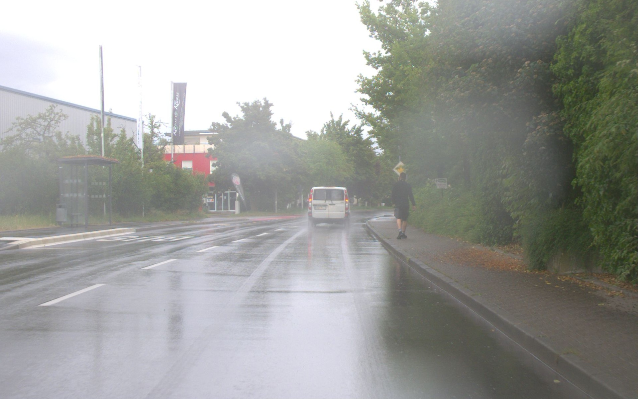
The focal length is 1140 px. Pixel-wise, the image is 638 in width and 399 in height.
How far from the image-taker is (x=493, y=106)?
52.9 ft

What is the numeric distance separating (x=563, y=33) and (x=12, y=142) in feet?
106

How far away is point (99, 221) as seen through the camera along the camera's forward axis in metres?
41.4

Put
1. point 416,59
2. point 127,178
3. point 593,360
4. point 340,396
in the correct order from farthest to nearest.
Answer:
point 127,178
point 416,59
point 593,360
point 340,396

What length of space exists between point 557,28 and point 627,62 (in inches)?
174

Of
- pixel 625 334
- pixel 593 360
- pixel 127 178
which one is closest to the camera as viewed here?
pixel 593 360

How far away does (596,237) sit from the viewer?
1626 cm

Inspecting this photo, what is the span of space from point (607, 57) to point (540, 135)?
4313 millimetres

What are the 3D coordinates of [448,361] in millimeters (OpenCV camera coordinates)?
(1131, 1422, 9791)

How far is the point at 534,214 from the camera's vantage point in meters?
19.8

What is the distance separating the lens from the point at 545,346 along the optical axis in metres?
10.0

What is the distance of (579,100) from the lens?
14543 mm

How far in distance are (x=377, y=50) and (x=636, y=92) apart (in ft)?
113

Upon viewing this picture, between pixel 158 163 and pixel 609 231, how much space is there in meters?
41.2

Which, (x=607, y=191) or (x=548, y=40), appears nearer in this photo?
(x=607, y=191)

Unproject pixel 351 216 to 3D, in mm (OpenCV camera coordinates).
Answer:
(1525, 915, 49998)

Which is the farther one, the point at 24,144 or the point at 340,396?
the point at 24,144

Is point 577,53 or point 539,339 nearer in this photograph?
point 539,339

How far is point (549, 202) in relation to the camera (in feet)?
63.2

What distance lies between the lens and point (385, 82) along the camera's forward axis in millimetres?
42485

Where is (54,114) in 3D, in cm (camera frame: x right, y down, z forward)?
(-1042, -320, 4515)

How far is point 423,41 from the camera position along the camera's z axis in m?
37.5

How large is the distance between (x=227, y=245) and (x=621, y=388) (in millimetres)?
21081
